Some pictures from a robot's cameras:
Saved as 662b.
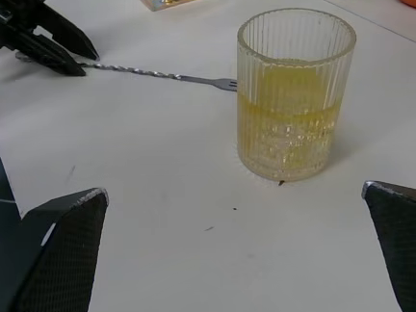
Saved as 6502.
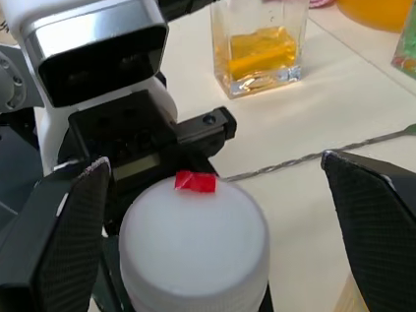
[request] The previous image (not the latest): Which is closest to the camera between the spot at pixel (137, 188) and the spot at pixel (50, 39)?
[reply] The spot at pixel (137, 188)
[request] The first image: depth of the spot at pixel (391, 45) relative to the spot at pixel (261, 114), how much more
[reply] 13.8 centimetres
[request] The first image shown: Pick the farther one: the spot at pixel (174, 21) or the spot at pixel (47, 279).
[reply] The spot at pixel (174, 21)
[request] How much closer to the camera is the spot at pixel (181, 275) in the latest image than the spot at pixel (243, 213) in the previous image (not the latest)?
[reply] 14.4 centimetres
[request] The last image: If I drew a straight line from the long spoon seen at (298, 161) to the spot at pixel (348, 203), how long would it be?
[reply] 27.8 centimetres
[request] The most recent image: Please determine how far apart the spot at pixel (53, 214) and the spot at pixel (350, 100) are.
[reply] 41.3 centimetres
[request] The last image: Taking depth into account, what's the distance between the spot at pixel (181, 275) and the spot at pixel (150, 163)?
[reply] 5.7 centimetres
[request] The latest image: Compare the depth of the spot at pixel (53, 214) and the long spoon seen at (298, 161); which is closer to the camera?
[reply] The spot at pixel (53, 214)
